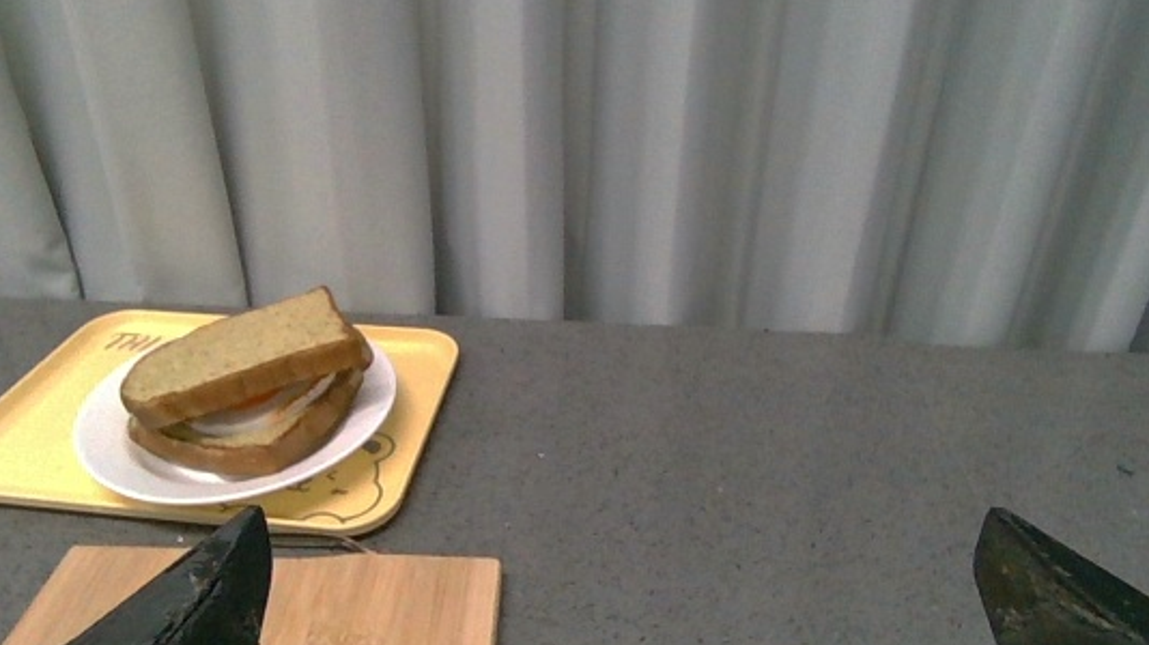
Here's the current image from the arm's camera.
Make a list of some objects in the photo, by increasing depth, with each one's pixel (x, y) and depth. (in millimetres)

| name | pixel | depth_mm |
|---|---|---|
| sandwich | [259, 390] | 506 |
| white plate | [104, 448] | 519 |

